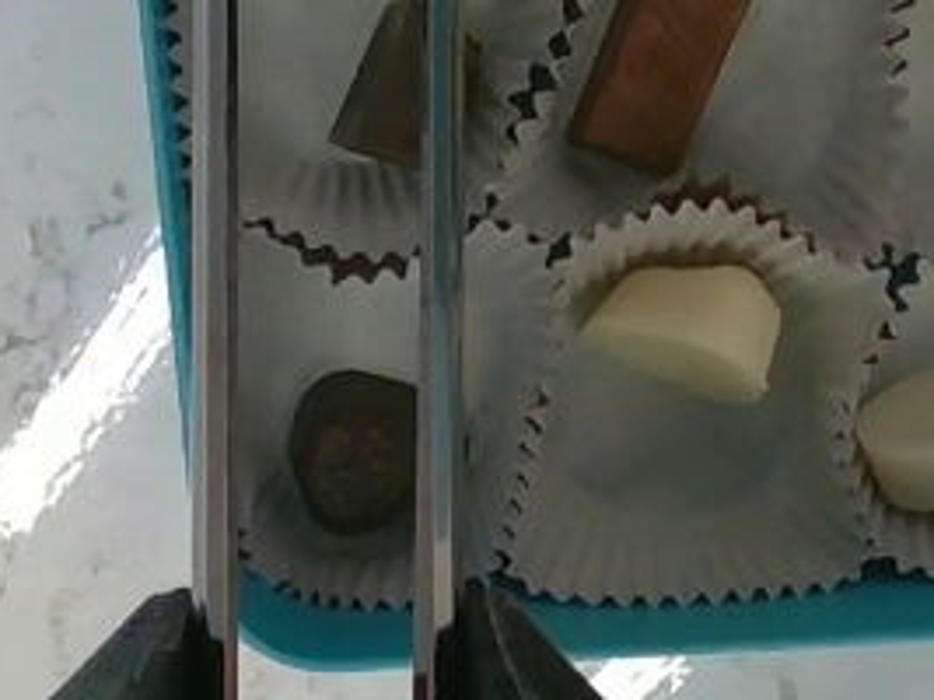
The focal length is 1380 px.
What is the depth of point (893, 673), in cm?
27.6
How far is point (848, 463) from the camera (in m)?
0.238
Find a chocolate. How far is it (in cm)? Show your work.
Location: (676, 26)
Edges: (601, 43), (711, 89)
Apparent size = sqrt((711 - 601)^2 + (89 - 43)^2) = 119 px
Physical size ≈ 2.1 cm
Distance from the camera = focal length * physical size / apparent size = 1380 * 2.1 / 119 = 24.4 cm
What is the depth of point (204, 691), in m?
0.133
